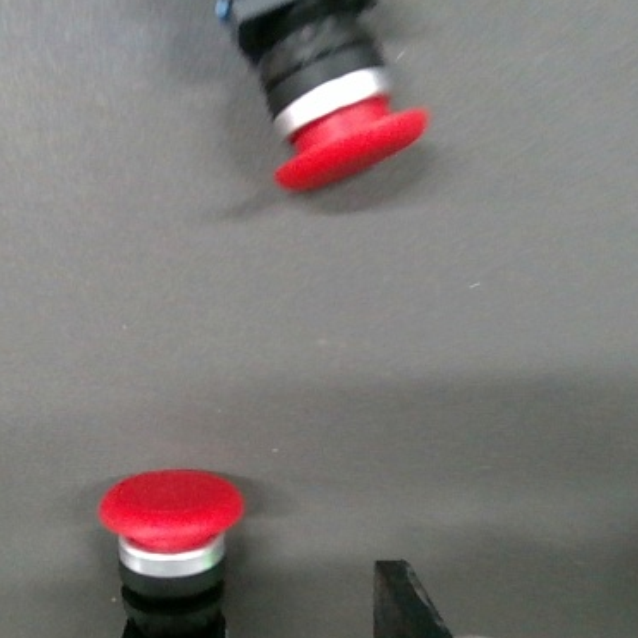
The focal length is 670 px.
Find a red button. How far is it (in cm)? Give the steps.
Pixel: (171, 511)
Endpoints: (98, 511), (243, 511)
Span in pixels = 243 - 98 = 145 px
True span ~ 3.9 cm
Distance = focal length * true span / span in pixels = 670 * 3.9 / 145 = 18.0 cm
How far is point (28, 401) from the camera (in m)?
0.198
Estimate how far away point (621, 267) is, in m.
0.185
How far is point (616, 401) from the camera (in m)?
0.192
